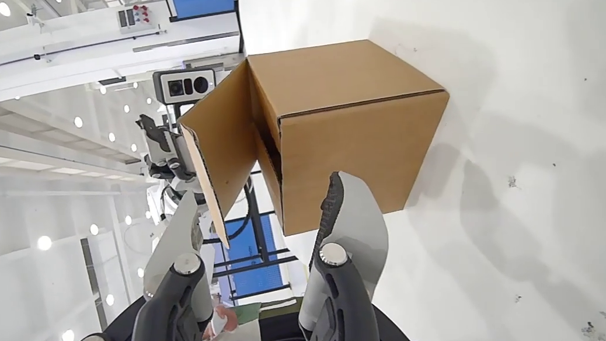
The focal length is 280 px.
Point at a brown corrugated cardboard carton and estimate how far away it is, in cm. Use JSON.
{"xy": [311, 114], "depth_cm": 11.9}
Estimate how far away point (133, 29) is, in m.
3.39
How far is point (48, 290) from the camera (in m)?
3.91
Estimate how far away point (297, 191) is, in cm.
14.7
